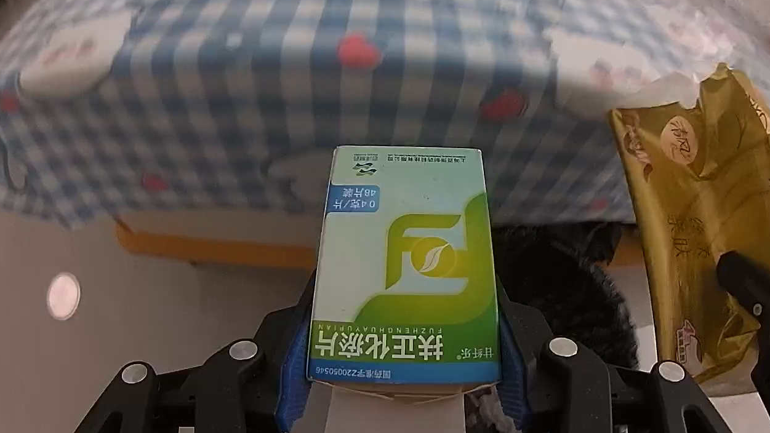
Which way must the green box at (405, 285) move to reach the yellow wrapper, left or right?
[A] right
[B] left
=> [A] right
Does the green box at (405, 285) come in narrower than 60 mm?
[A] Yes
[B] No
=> [A] Yes
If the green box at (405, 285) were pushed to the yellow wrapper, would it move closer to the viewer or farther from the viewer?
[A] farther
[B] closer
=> [A] farther
